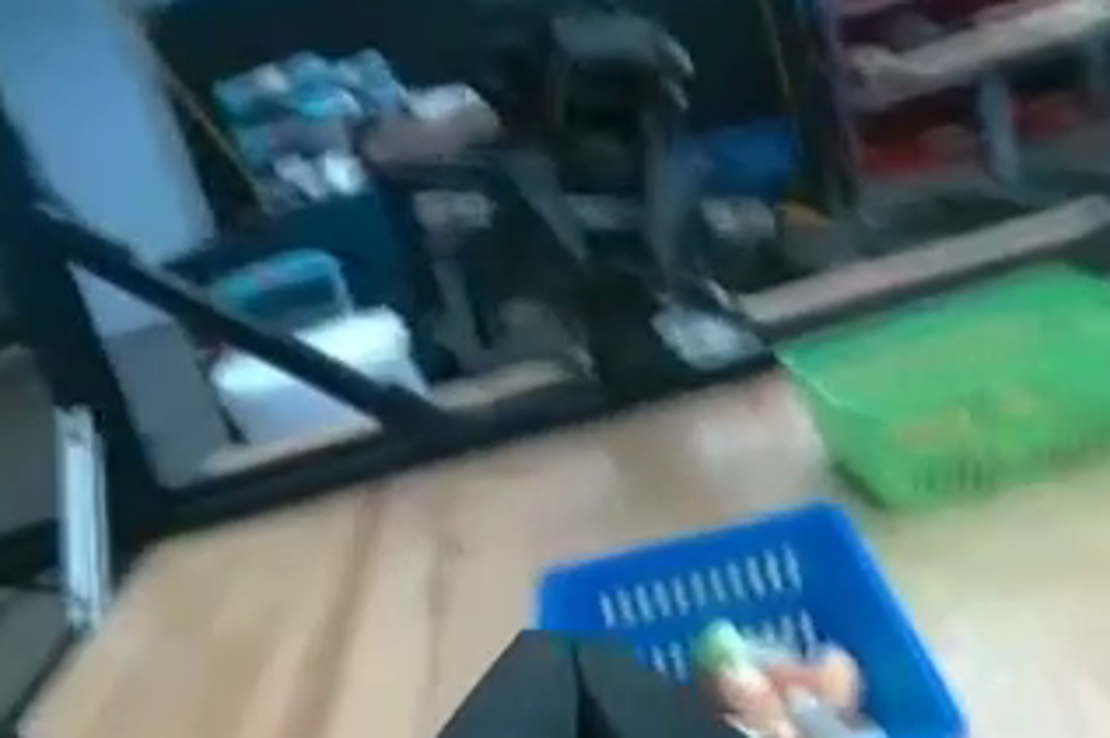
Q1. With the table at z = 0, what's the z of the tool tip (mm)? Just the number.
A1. 187

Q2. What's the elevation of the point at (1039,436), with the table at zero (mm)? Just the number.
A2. 22

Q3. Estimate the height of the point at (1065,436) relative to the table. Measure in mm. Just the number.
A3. 18

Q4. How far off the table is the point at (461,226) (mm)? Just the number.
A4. 170

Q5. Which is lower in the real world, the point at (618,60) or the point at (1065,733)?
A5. point at (1065,733)

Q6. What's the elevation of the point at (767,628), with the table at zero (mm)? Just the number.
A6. 20

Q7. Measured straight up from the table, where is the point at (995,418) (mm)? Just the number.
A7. 37

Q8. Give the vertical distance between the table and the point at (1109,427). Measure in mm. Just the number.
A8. 17

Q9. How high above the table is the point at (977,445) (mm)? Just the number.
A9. 26

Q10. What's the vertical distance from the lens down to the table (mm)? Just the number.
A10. 243

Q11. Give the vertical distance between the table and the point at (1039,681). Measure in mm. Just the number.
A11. 0

